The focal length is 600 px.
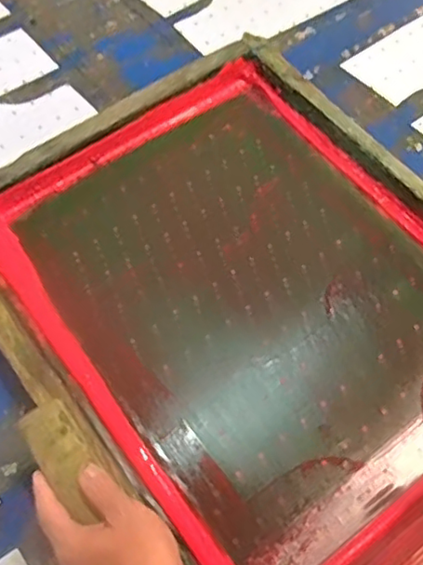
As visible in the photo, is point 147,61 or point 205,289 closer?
point 205,289

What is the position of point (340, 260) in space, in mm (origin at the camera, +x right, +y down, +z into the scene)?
(159, -25, 733)

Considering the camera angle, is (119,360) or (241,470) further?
(119,360)

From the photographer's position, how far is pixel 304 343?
67.0 centimetres

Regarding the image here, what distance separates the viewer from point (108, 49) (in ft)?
3.20

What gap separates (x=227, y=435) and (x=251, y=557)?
12.4cm

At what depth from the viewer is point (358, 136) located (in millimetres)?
787

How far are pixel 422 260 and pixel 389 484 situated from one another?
0.28m

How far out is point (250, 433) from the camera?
0.61 m

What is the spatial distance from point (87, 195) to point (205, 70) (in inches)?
9.63

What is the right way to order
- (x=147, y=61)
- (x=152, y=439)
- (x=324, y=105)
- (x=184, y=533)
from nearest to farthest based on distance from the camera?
(x=184, y=533) < (x=152, y=439) < (x=324, y=105) < (x=147, y=61)

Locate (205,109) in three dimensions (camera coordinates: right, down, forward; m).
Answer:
(-0.005, -0.242, 0.894)

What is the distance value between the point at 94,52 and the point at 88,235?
13.95 inches

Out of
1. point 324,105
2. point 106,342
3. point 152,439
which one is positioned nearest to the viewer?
point 152,439

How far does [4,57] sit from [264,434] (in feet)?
2.37

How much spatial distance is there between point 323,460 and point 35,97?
0.66 m

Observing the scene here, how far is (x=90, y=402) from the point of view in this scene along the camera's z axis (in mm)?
643

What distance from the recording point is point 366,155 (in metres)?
0.78

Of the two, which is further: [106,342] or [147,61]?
[147,61]

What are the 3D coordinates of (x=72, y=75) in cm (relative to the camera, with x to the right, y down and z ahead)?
(-20.1, -30.0, 94.5)

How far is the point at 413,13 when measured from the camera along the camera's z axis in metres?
0.99

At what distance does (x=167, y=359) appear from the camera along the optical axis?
673 millimetres

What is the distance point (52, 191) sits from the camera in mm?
816
